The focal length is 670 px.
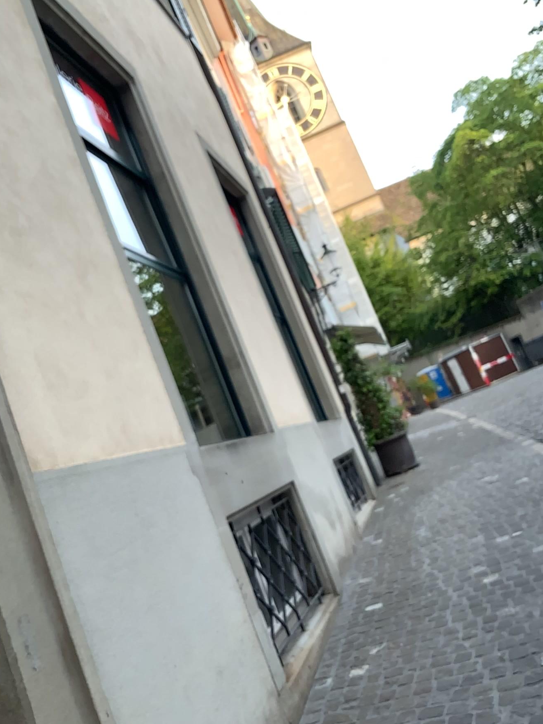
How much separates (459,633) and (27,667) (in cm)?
232

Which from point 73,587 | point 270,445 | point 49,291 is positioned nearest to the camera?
point 73,587

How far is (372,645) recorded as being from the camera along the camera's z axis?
367 centimetres

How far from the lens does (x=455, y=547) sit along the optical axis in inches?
186

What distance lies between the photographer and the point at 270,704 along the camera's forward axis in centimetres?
304

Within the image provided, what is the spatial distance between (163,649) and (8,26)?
3173 mm

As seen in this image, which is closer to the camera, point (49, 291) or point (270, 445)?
point (49, 291)

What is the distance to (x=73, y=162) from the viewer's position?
344 cm

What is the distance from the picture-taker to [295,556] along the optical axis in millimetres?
4424

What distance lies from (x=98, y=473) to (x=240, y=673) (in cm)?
112

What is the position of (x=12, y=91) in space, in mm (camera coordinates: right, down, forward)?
(-1246, -1300, 3187)

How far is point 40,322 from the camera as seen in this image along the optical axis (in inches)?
100

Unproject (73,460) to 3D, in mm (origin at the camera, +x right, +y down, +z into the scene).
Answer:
(-699, 350, 2367)

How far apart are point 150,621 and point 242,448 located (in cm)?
191

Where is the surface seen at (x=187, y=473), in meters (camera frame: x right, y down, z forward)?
(-0.40, 0.53, 3.19)

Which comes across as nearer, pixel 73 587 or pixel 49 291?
pixel 73 587

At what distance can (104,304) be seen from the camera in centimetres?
315

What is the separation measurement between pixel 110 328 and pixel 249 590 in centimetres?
149

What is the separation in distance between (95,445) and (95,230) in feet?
4.29

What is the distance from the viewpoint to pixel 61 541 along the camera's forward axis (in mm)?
2100

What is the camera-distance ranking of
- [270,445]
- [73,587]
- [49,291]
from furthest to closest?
[270,445]
[49,291]
[73,587]

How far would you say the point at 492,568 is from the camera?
406cm
